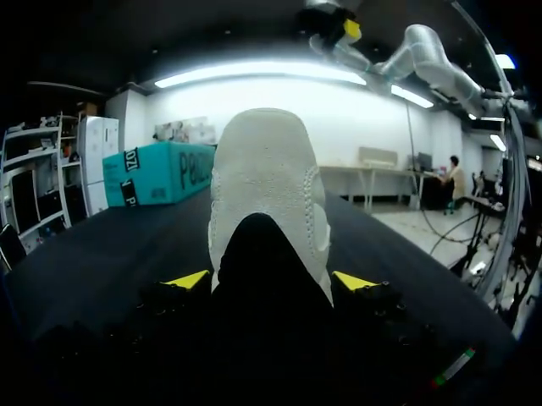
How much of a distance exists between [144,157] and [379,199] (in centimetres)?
378.7

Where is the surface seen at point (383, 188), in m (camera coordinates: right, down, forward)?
(2.258, -0.390, 3.112)

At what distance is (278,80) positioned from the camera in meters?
2.672

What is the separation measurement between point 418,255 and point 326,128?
10.525 ft

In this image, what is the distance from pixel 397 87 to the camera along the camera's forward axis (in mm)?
2202

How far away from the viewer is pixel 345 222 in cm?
27.3

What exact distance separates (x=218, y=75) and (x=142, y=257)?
3.580 meters

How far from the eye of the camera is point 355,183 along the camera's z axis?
3.143 meters

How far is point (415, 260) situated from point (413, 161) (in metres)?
4.247

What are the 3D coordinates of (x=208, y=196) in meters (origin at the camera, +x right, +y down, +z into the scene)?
(-0.174, -0.030, 0.473)

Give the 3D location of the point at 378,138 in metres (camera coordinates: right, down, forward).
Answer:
(2.118, -1.378, 2.918)

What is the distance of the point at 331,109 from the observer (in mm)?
2804

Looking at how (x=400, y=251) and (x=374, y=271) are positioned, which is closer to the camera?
(x=374, y=271)

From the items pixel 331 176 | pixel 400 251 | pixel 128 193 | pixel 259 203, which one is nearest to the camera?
pixel 259 203

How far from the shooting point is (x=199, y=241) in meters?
0.212

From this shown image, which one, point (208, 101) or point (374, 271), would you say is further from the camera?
point (208, 101)

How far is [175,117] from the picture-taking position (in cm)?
276.1

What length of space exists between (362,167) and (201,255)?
9.870 feet

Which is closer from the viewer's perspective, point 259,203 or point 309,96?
point 259,203

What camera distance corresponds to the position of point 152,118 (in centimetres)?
272.3

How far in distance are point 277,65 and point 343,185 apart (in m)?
2.446

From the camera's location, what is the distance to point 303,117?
2.836m

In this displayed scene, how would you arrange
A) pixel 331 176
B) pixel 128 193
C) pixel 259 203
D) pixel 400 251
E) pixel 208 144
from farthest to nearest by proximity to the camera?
pixel 331 176
pixel 208 144
pixel 128 193
pixel 400 251
pixel 259 203
